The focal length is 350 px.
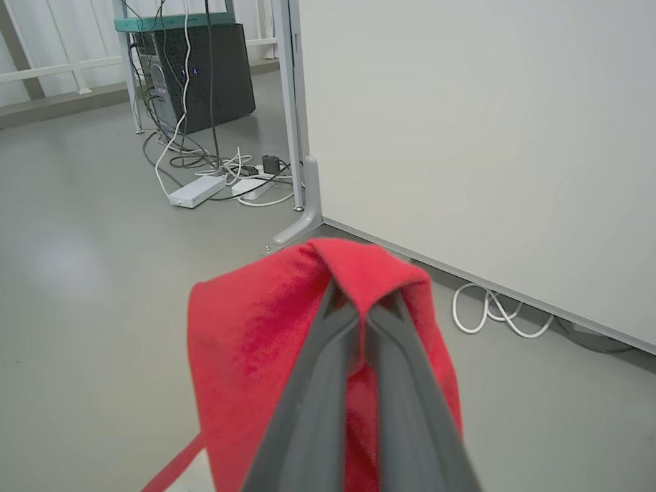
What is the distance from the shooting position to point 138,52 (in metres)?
1.69

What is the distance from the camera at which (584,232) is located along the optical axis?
1.748 feet

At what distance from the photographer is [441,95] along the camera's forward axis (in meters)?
0.59

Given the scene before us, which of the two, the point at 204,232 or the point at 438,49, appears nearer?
the point at 438,49

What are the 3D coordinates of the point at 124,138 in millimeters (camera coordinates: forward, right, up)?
(1823, -1006, 532)

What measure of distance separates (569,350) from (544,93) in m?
0.48

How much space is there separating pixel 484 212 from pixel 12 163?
2.00 metres

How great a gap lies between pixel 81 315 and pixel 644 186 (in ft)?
3.57

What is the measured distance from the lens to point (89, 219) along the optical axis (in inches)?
46.12

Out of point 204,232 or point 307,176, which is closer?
point 307,176

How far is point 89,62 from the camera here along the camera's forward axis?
2.35 metres

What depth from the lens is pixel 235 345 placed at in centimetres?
10.3

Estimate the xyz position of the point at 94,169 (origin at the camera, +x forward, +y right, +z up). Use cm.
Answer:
(151.2, -95.0, 31.1)

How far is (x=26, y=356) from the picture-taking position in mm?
733

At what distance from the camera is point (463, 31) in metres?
0.52

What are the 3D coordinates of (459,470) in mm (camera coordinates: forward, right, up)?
(48, 19, -33)

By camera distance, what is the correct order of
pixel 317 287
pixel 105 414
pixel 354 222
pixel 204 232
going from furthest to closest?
1. pixel 204 232
2. pixel 354 222
3. pixel 105 414
4. pixel 317 287

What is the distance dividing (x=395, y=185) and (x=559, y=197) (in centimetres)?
32.0

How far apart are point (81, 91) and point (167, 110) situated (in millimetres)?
1081

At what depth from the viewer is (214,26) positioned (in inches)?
69.25

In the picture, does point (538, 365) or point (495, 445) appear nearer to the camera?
point (495, 445)

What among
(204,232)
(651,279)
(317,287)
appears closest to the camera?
(317,287)

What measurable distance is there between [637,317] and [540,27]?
19.45 inches
